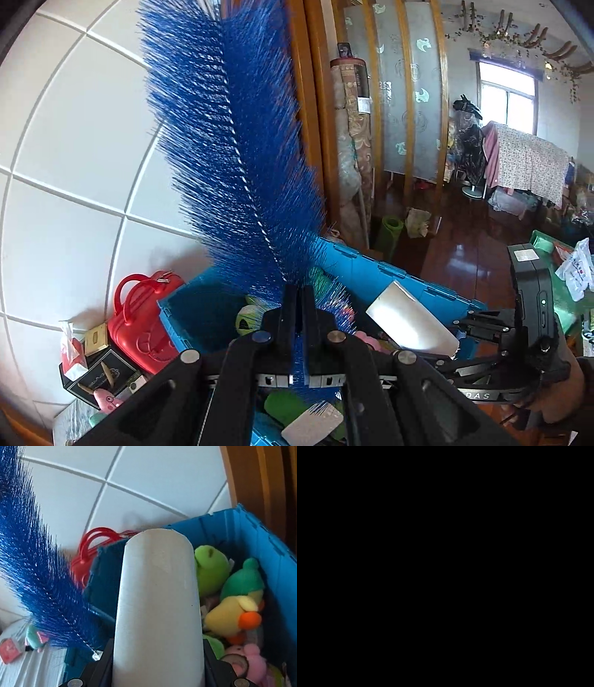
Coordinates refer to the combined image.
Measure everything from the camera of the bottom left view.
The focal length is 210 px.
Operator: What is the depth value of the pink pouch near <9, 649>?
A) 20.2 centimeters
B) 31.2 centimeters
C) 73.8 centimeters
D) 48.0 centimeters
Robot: C
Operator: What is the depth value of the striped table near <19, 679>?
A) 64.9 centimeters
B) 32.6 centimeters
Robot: A
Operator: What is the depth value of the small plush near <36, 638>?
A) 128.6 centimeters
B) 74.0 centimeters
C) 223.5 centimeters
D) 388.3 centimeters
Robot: B
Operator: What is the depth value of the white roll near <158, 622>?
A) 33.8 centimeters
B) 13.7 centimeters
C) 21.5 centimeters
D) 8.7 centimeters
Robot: D
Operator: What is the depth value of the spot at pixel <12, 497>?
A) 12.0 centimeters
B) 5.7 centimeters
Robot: A
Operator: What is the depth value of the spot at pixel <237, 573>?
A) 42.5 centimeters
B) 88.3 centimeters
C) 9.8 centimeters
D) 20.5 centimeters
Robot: A
